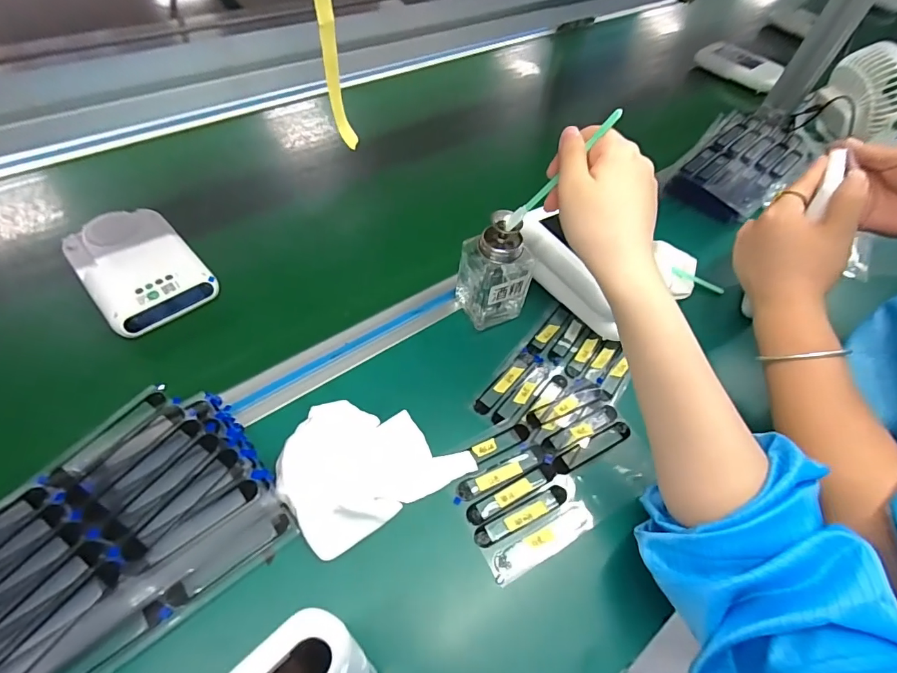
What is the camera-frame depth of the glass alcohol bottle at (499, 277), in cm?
42.1
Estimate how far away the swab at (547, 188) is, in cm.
33.2
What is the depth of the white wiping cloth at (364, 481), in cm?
35.2
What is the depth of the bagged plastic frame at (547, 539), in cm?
33.2
